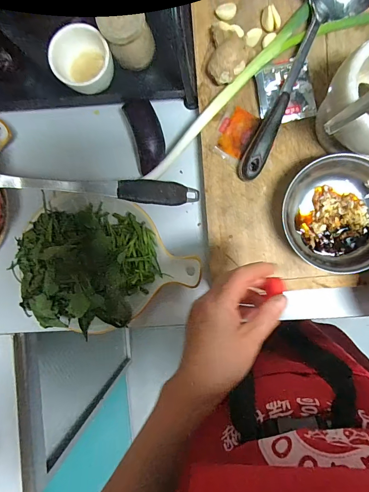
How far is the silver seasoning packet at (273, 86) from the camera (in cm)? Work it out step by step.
Edges: (279, 62), (290, 122)
Physical size ≈ 7.8 cm
Size in the image = √((290 - 279)² + (122 - 62)²) = 61 px
Focal length ≈ 320 px
Distance from the camera = focal length · physical size / size in the image = 320 · 7.8 / 61 = 40.9 cm
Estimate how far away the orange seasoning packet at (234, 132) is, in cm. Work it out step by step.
Edges: (247, 111), (222, 157)
Physical size ≈ 6.8 cm
Size in the image = √((247 - 222)² + (157 - 111)²) = 52 px
Distance from the camera = focal length · physical size / size in the image = 320 · 6.8 / 52 = 41.8 cm
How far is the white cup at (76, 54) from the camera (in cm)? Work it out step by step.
Edges: (80, 22), (80, 93)
Physical size ≈ 8.8 cm
Size in the image = 93 - 22 = 71 px
Distance from the camera = focal length · physical size / size in the image = 320 · 8.8 / 71 = 39.7 cm
